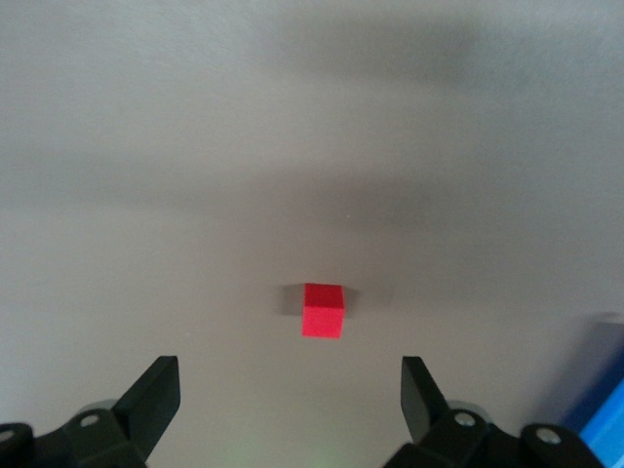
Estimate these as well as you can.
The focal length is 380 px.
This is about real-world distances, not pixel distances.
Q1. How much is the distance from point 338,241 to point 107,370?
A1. My estimate is 12 in.

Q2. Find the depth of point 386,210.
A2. It's 12 in away.

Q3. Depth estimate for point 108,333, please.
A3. Point 108,333 sits about 15 in away.

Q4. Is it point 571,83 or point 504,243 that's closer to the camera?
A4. Point 571,83 sits closer.

